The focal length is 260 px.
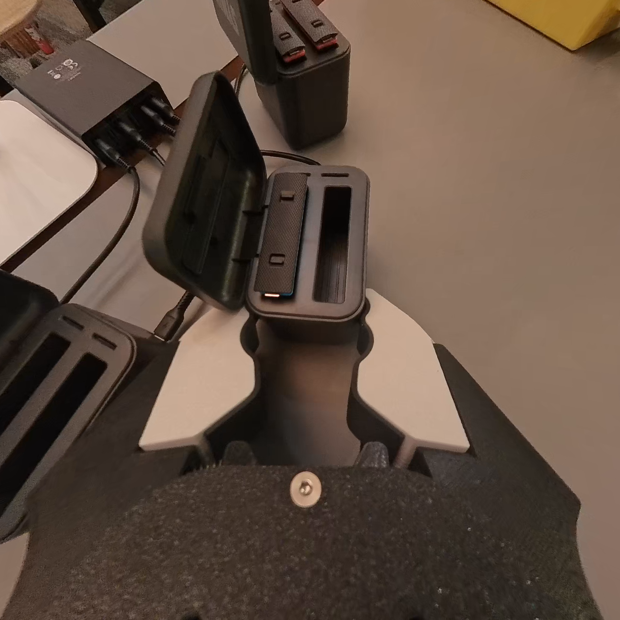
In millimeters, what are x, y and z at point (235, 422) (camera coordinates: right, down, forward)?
(-19, 29, 67)

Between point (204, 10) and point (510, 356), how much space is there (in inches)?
15.98

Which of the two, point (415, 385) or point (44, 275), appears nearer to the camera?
point (415, 385)

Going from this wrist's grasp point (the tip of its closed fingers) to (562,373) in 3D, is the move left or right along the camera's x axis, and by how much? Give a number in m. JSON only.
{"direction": "right", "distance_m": 0.127}

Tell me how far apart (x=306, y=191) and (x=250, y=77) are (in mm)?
189

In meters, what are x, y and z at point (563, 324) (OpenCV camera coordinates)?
(0.133, 0.007, 0.137)

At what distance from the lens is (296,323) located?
0.106 metres

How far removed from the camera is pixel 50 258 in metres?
0.178

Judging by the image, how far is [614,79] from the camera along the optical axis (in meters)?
0.188

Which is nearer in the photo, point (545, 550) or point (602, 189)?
point (545, 550)

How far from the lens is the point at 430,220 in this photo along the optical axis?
16.4 centimetres

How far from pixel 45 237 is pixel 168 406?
8.22 inches

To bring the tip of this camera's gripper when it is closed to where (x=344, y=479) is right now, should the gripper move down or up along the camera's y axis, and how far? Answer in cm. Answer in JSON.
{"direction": "down", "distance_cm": 4.2}

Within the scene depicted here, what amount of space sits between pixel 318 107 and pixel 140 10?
0.278 m

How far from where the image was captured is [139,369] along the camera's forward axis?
0.342ft

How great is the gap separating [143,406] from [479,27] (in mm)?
356

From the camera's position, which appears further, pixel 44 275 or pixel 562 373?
pixel 44 275

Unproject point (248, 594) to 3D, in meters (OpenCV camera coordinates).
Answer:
(-0.009, 0.041, 0.038)

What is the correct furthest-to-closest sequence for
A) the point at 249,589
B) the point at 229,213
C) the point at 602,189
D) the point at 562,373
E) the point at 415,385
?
the point at 602,189 → the point at 562,373 → the point at 229,213 → the point at 415,385 → the point at 249,589

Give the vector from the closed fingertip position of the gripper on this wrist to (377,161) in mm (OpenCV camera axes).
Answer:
(48, -95, 39)

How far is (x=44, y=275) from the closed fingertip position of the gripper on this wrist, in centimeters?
17.9

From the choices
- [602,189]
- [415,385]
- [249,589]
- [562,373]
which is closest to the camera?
[249,589]

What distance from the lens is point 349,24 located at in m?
0.235

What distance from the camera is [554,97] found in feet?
0.615

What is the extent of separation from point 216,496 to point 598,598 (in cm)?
16.2

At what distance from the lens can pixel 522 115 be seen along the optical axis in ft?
0.606

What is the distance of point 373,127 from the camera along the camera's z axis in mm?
193
